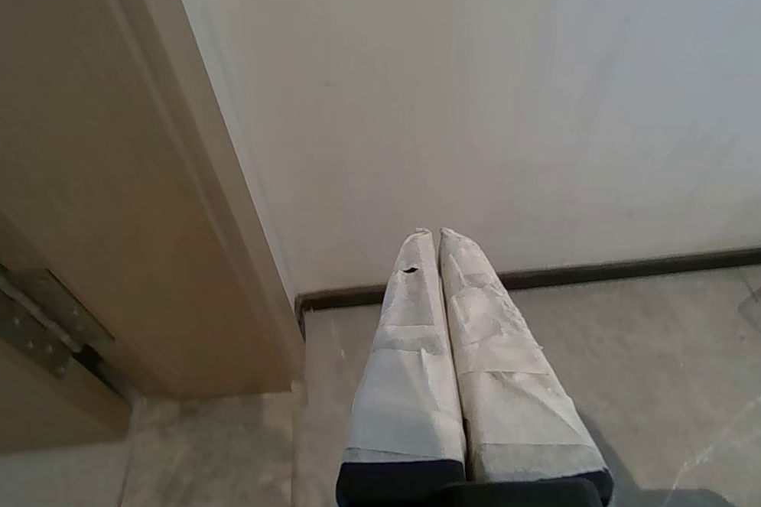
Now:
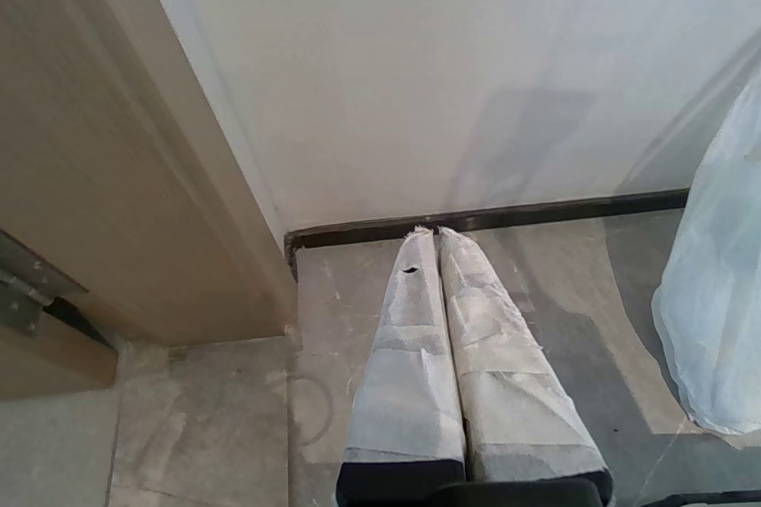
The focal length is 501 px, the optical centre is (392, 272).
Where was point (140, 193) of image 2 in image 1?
[178, 240]
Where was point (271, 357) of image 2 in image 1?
[278, 412]
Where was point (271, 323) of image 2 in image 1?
[280, 376]
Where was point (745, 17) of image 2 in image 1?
[689, 106]
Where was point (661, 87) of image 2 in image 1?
[628, 164]
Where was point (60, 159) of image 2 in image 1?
[118, 207]
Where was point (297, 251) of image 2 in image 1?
[305, 313]
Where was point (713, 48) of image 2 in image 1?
[667, 131]
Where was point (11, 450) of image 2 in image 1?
[19, 502]
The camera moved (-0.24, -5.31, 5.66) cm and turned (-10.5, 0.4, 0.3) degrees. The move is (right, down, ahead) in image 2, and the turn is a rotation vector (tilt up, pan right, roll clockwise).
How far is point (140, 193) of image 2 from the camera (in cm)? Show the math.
Same point in image 1: (178, 240)
Lens distortion: small
Without the rotation = (178, 240) rotated by (10.5, -0.4, -0.3) degrees = (167, 147)
Disparity in y = 147 - 193 = -46 px
Pixels from centre = 147 - 272 = -125 px
Depth = (focal length · move down - pixels from centre · move ahead) / disparity = (501 · (-5.31) - (-125) · 5.66) / (-46) = (-2660.31 - (-707.5)) / (-46) = -1952.81 / (-46) = 42.5 cm
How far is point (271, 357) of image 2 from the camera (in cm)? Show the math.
Same point in image 1: (278, 412)
Lens distortion: small
Without the rotation = (278, 412) rotated by (10.5, -0.4, -0.3) degrees = (279, 318)
Disparity in y = 318 - 357 = -39 px
Pixels from centre = 318 - 272 = 46 px
Depth = (focal length · move down - pixels from centre · move ahead) / disparity = (501 · (-5.31) - 46 · 5.66) / (-39) = (-2660.31 - 260.36) / (-39) = -2920.67 / (-39) = 74.9 cm
